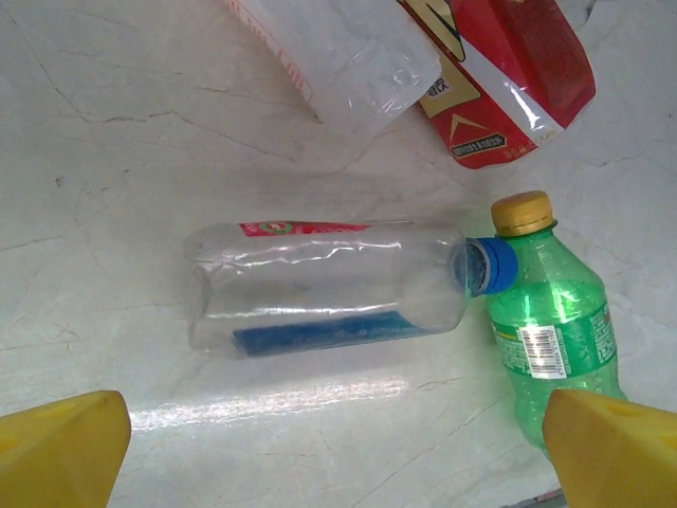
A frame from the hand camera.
From this vantage point, how far off is the green bottle @ (550,319), in centimetres? -> Depth: 21.2 centimetres.
Figure out whether the point at (510,421) or the point at (341,248) is nearer the camera. -> Going with the point at (341,248).
Estimate the distance that separates the white barcode @ (544,349) and the red packet @ (508,75). Use centimetres. -> Looks like 13.7 centimetres.
How far from the green bottle @ (550,319) is the point at (510,421), in centimetres? -> Estimated: 10.0 centimetres.
